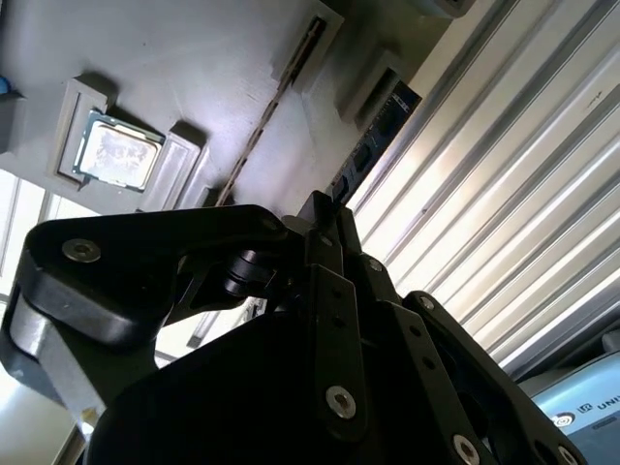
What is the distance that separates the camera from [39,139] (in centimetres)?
19.7

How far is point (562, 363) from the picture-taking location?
30.0 centimetres

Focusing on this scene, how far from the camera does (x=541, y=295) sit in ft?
0.865

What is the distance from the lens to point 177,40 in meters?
0.174

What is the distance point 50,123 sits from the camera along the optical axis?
0.633 ft

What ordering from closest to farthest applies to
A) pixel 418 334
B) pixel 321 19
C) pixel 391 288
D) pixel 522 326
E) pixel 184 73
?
pixel 418 334
pixel 391 288
pixel 321 19
pixel 184 73
pixel 522 326

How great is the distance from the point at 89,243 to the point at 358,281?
0.071m

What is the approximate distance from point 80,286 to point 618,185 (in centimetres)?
27.0

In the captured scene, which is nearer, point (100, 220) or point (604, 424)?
point (100, 220)

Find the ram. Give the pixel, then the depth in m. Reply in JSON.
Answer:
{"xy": [373, 136], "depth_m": 0.139}

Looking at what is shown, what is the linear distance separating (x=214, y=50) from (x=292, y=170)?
0.225ft

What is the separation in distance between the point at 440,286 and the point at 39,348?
0.769 ft

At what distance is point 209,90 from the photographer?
7.30 inches

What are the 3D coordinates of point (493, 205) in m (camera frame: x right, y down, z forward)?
(0.110, -0.015, 0.227)

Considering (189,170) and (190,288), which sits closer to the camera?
(190,288)

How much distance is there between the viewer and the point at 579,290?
26.1 cm

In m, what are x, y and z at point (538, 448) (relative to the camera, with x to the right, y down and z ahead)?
(0.047, 0.044, 0.078)

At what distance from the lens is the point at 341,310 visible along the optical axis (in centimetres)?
8.4
